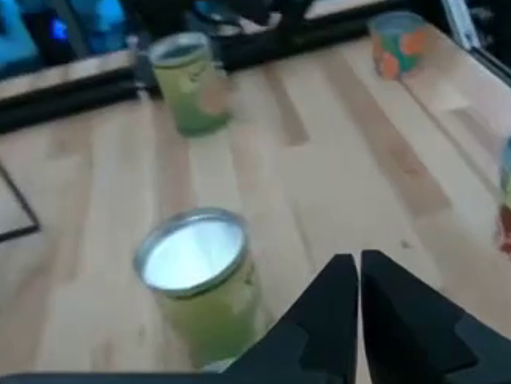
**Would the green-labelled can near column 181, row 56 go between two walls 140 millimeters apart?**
Yes.

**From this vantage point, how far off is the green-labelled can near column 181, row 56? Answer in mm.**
548 millimeters.

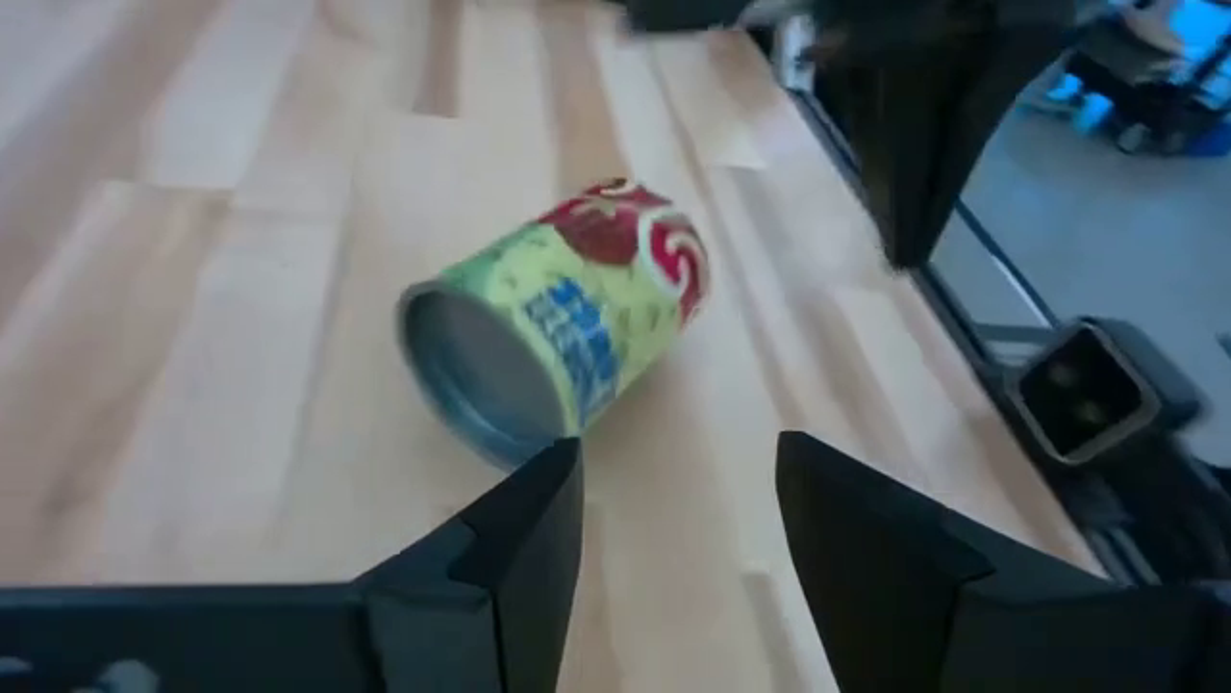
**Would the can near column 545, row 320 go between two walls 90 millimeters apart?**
Yes.

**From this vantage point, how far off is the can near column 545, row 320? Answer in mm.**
155 millimeters.

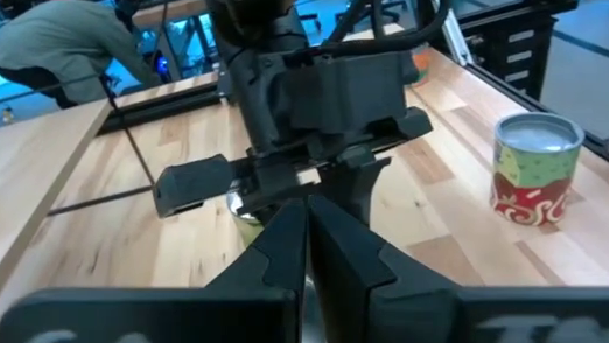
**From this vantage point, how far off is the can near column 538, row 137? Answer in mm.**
341 millimeters.

